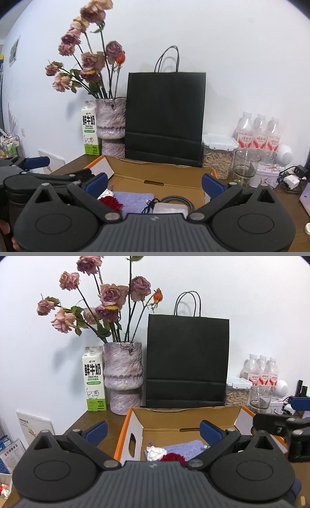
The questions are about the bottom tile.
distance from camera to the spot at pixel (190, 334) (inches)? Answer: ~16.1 inches
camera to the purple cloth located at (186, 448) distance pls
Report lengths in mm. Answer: ~310 millimetres
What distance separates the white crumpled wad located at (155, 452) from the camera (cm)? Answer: ~26.9 centimetres
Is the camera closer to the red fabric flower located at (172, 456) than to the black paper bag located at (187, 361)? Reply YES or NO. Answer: YES
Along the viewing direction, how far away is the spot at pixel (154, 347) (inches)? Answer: ~16.6 inches
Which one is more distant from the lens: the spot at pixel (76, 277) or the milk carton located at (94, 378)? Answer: the milk carton located at (94, 378)
